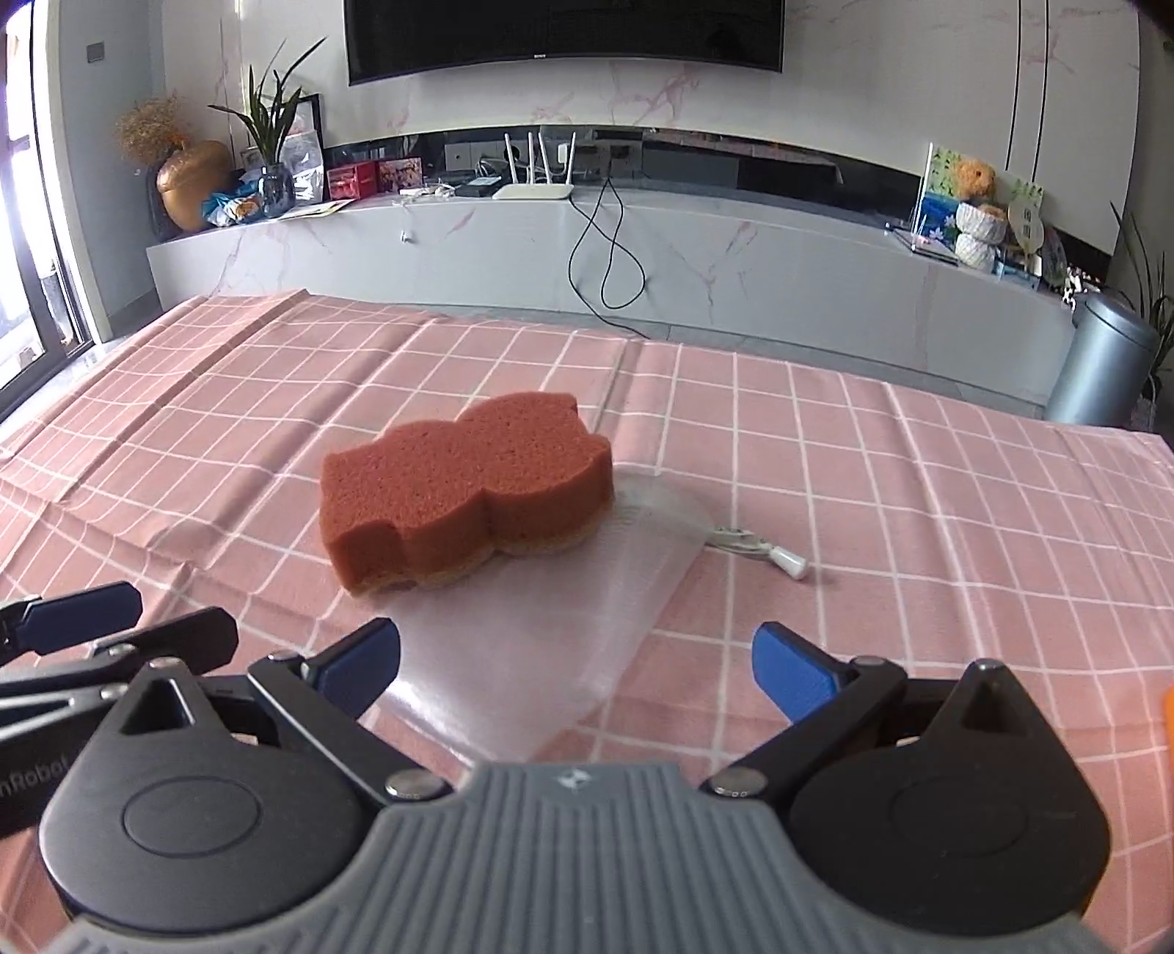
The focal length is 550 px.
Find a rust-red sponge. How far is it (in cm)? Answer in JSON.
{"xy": [417, 505], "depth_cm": 19.2}
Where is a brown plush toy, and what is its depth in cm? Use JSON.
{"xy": [972, 173], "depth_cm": 94.3}
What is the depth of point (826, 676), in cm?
9.2
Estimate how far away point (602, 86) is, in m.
1.171
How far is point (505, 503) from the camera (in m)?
0.195
